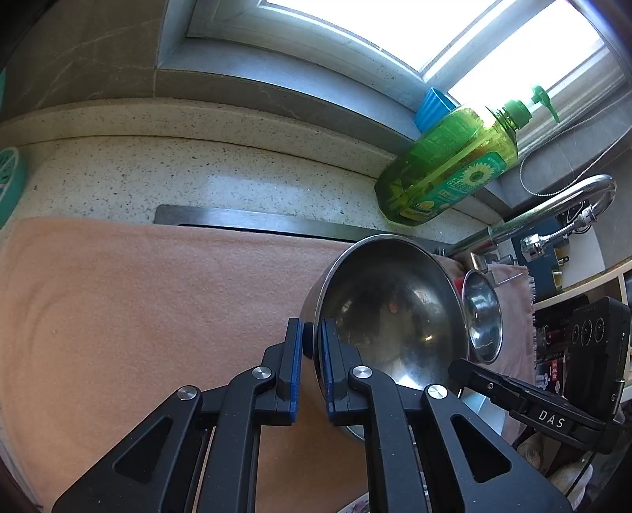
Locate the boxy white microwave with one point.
boxy white microwave not visible
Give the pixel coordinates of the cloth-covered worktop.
138,301
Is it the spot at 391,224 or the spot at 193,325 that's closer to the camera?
the spot at 193,325
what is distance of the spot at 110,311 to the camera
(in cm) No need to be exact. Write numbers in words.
twelve centimetres
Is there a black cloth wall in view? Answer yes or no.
no
